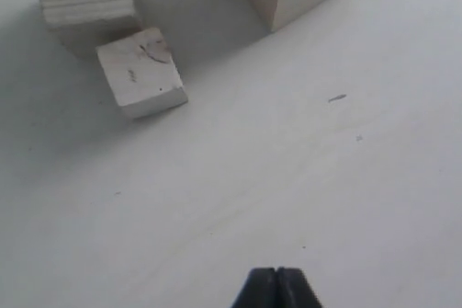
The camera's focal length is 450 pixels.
How wide is the small cube at pixel (x=137, y=62) where the fingers would close on it? Use a full sentence.
Answer:
To fit around the small cube at pixel (x=137, y=62), the fingers should spread 0.040 metres.
At what distance from the camera does the large pale wood cube at pixel (x=280, y=2) appear? Use a full sentence.
Answer:
The large pale wood cube at pixel (x=280, y=2) lies at roughly 0.275 metres from the camera.
